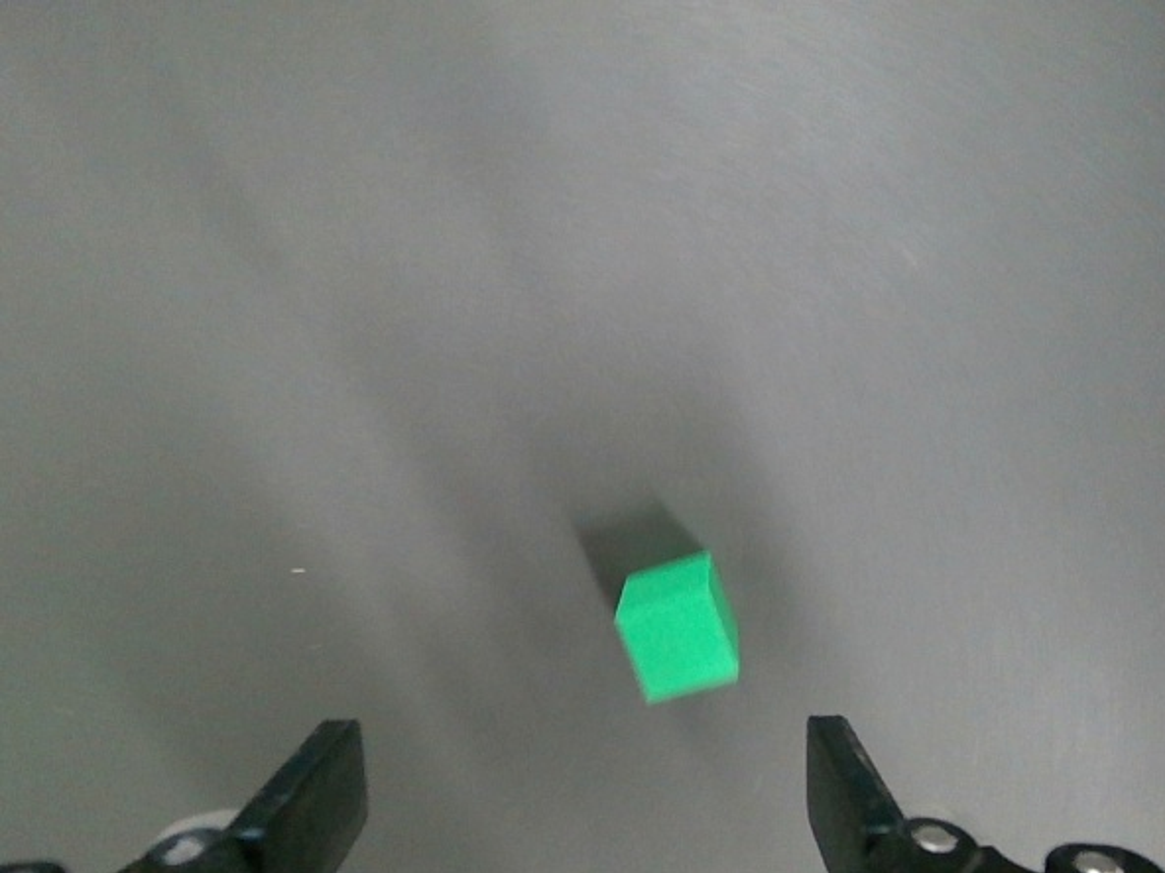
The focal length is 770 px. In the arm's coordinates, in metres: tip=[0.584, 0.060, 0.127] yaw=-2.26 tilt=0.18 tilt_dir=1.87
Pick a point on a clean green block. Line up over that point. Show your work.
Clean green block: at (675, 620)
Spot straight below the gripper: (644, 557)
Gap right in the image ≈ 0.013 m
Gap up in the image ≈ -0.010 m
Image right, in the arm's axes = (cos(yaw), sin(yaw)) = (cos(-2.26), sin(-2.26)) = (-0.636, -0.772)
Image up, in the arm's axes = (-sin(yaw), cos(yaw)) = (0.772, -0.636)
Move = gap right · image right + gap up · image up = 0.013 · (-0.636, -0.772) + (-0.010) · (0.772, -0.636) = (-0.016, -0.004) m
Target = tip + move = (0.584, 0.060) + (-0.016, -0.004) = (0.568, 0.056) m
Length of the move = √((-0.016)² + (-0.004)²) = 0.016 m
Lined up already (within 0.02 m)? 0.016 < 0.02, so yes
